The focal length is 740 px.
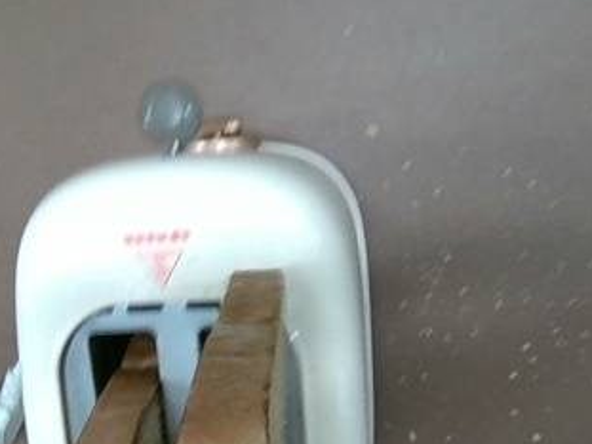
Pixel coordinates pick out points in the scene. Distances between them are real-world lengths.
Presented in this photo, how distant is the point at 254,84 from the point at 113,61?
0.261ft

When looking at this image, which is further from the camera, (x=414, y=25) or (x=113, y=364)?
(x=414, y=25)

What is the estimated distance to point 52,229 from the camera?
0.851 ft

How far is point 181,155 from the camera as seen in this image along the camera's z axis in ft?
0.880

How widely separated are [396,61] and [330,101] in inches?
1.61

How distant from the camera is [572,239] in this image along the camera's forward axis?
40.4 cm

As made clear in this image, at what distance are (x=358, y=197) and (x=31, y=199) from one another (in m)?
0.187

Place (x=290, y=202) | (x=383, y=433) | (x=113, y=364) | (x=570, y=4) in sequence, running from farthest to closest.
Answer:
(x=383, y=433) → (x=570, y=4) → (x=113, y=364) → (x=290, y=202)

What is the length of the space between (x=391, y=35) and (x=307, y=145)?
73mm

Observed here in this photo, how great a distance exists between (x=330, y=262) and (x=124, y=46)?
217 millimetres

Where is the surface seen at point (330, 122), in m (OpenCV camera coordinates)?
(0.018, -0.053, 0.407)

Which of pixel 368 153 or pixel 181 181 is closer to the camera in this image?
pixel 181 181

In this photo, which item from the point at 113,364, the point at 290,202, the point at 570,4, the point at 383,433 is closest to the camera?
the point at 290,202

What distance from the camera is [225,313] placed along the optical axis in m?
0.194

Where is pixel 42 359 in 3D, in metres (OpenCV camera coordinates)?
(-0.092, 0.050, 0.263)

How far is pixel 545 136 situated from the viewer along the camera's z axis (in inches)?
15.76

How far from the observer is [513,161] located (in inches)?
15.85

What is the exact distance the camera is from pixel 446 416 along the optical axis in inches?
16.50

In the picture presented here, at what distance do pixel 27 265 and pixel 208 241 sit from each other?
67mm

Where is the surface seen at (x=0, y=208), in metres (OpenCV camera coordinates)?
(-0.172, -0.008, 0.425)

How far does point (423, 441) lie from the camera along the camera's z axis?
42.2cm

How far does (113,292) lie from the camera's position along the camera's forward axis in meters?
0.259

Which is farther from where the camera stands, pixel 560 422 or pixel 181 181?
pixel 560 422
